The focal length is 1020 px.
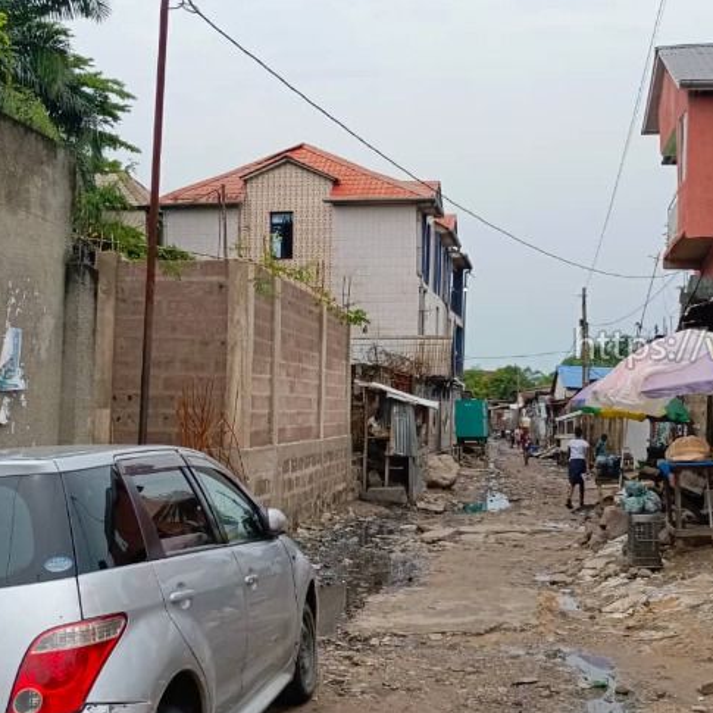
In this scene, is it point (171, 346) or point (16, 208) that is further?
point (171, 346)

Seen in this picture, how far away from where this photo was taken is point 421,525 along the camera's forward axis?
59.5 feet

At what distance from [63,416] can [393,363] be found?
53.8ft

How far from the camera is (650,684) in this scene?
7074mm

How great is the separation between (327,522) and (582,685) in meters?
10.7

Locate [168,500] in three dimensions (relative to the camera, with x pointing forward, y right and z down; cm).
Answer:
(459, -84, 64)

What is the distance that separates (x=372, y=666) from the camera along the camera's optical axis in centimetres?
760

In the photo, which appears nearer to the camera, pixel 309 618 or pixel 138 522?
pixel 138 522

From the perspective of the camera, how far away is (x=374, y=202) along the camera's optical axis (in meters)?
31.7

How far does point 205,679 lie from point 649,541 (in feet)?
27.3

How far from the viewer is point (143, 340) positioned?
12.1 meters

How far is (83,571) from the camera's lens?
3625 mm

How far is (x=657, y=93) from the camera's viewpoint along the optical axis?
24775 millimetres

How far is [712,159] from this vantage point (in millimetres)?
20130

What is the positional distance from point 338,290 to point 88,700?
2880cm

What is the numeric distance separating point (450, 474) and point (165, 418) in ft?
48.1

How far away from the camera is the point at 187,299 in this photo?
13240 millimetres

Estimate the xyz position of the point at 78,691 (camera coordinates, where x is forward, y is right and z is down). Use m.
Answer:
(3.43, -0.92, 1.11)

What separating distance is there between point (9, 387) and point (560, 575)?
694 cm

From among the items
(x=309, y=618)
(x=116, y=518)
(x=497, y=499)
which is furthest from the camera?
(x=497, y=499)

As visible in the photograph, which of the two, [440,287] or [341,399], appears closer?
[341,399]

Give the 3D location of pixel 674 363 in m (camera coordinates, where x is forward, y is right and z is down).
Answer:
(12.15, 3.82, 0.09)

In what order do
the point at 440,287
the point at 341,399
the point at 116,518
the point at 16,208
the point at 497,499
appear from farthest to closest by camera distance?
1. the point at 440,287
2. the point at 497,499
3. the point at 341,399
4. the point at 16,208
5. the point at 116,518
